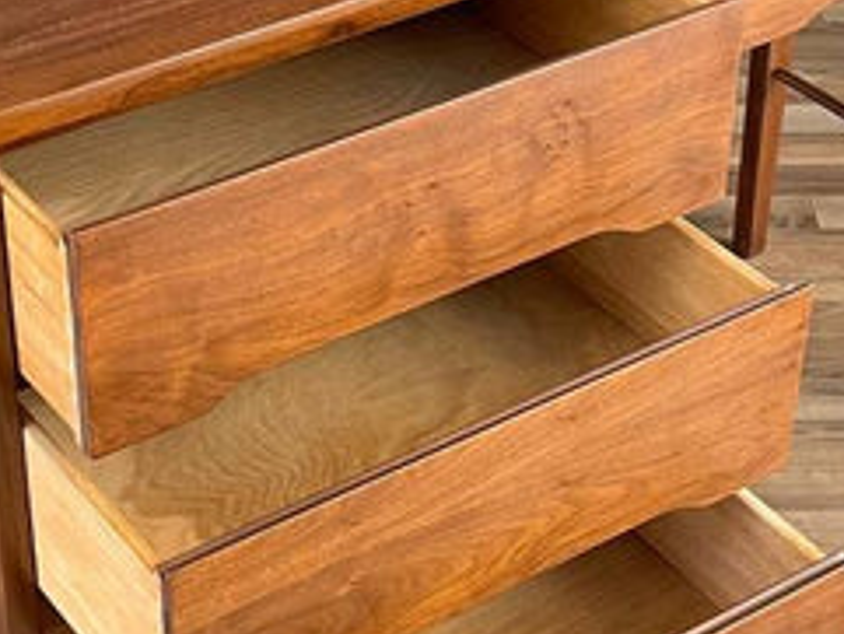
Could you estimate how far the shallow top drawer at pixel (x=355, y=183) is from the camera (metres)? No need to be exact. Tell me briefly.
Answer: Depth: 1.8 metres.
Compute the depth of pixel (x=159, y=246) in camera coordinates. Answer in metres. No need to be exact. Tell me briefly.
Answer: Roughly 1.7 metres from the viewpoint.
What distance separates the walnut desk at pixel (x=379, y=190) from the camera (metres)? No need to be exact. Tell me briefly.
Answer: I'd say 1.8 metres.
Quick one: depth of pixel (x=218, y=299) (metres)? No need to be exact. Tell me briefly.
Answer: 1.8 metres or so.
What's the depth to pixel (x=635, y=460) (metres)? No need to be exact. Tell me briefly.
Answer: About 1.9 metres.
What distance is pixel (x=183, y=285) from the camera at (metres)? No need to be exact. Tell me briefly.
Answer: I'd estimate 1.8 metres.
